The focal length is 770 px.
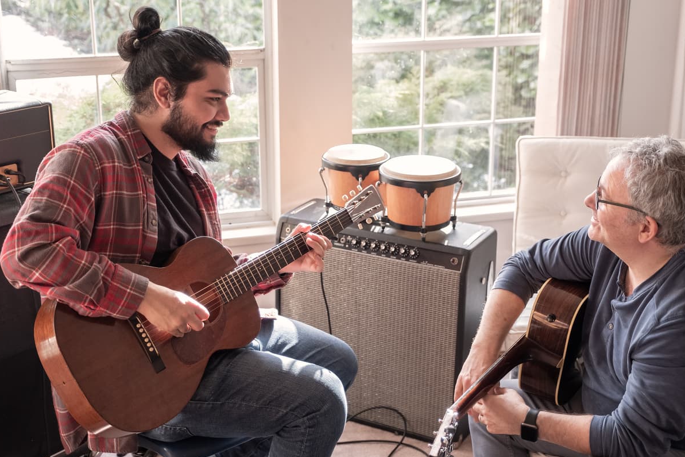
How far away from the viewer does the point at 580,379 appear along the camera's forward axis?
2.06 metres

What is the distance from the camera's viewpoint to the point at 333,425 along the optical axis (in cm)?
189

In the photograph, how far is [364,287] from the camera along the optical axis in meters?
2.69

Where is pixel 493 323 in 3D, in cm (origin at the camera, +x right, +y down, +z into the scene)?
(41, 26, 209)

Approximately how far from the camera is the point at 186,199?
205cm

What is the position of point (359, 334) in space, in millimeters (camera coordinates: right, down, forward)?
(60, 382, 2751)

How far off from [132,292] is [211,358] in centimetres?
30

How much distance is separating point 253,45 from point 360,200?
117 cm

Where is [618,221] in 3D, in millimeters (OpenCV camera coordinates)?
(641, -17, 1780)

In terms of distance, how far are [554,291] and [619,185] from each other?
1.18ft

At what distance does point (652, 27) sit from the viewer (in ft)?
10.4

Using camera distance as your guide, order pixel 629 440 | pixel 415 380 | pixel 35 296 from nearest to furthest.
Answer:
pixel 629 440 < pixel 35 296 < pixel 415 380

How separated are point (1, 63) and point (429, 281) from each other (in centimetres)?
168

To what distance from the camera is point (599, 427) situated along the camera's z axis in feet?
5.66

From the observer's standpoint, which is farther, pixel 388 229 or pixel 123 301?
pixel 388 229

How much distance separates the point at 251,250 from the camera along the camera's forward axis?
10.4ft

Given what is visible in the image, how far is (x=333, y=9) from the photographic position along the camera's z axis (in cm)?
297

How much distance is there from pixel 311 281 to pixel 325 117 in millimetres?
702

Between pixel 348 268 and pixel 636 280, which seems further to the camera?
pixel 348 268

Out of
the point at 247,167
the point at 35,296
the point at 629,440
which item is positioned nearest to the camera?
the point at 629,440

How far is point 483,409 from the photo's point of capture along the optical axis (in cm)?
187

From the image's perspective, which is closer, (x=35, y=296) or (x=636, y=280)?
(x=636, y=280)

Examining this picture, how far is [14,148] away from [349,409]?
1.48 metres
